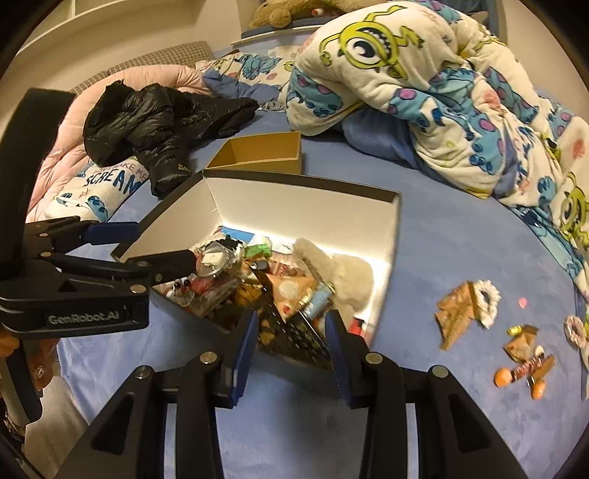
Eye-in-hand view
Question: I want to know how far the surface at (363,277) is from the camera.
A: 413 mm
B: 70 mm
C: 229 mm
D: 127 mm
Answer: C: 229 mm

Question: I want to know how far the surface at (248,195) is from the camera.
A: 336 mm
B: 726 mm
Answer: A: 336 mm

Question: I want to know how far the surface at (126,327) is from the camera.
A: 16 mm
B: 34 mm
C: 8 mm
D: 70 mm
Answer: D: 70 mm

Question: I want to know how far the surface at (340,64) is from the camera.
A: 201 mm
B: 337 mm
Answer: B: 337 mm

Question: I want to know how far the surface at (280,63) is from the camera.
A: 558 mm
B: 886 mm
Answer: B: 886 mm

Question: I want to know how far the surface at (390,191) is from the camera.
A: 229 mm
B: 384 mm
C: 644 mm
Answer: A: 229 mm

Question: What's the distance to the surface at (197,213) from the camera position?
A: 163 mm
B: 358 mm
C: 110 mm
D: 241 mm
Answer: B: 358 mm

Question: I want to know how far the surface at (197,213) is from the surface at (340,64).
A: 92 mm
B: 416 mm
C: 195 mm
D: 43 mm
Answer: B: 416 mm

